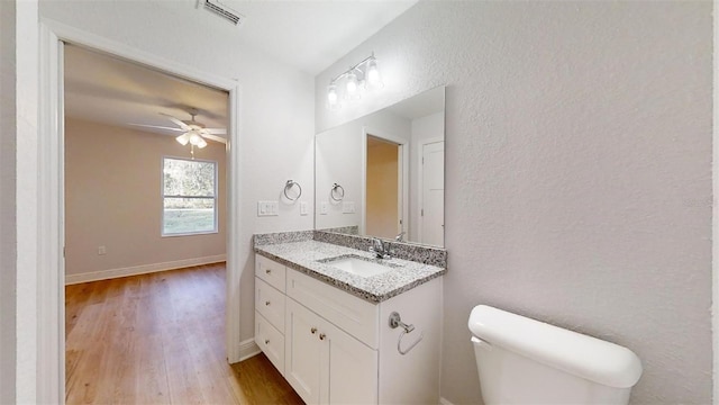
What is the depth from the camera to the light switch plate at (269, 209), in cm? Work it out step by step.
Edge pixels: (257, 208), (278, 208)
Real span across the line of sight ≈ 17.1 cm
Apparent span = 278 - 257 = 21 px
Focal length ≈ 250 px
Depth = focal length × real span / apparent span = 250 × 17.1 / 21 = 203.6 cm
